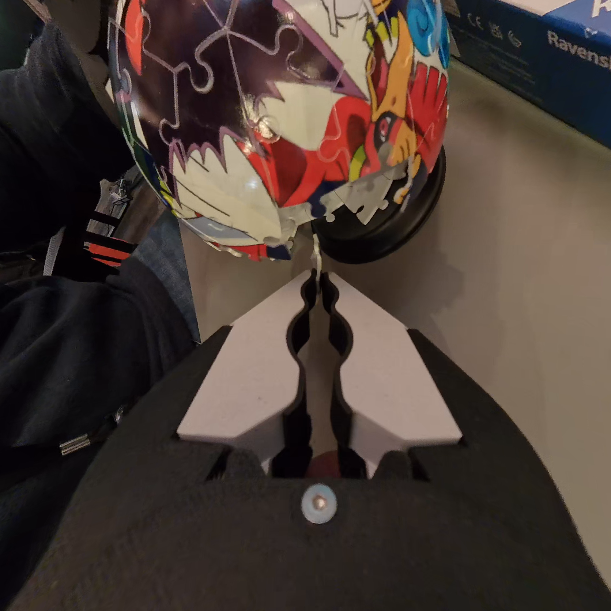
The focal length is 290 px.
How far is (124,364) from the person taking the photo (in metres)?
0.262

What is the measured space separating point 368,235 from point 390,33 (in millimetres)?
89

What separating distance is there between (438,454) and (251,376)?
0.047 metres

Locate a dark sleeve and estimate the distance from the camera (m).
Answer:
[43,292], 0.290 m

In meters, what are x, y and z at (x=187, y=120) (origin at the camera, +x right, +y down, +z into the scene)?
(-0.032, -0.050, 0.081)

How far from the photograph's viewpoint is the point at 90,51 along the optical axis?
16.2 centimetres

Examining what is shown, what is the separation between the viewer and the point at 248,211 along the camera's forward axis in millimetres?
90

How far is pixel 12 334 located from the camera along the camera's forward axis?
0.247 meters

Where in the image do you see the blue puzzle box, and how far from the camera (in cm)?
(574, 45), 8.3 cm

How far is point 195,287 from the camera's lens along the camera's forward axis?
1.009 ft

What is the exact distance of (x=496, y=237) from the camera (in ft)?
0.418

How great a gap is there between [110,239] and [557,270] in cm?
85.2

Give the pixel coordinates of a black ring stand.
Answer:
(385, 231)

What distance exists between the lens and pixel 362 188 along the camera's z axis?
92mm

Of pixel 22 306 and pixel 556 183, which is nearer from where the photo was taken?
pixel 556 183

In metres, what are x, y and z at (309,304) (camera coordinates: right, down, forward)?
(0.002, -0.001, 0.126)

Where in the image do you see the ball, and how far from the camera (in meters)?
[271,83], 0.071 meters

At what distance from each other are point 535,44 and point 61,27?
0.231 metres

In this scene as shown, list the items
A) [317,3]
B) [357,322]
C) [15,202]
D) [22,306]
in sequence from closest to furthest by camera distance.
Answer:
[317,3], [357,322], [22,306], [15,202]

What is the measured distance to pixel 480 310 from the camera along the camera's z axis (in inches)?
5.00

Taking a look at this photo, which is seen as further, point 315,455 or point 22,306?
point 22,306
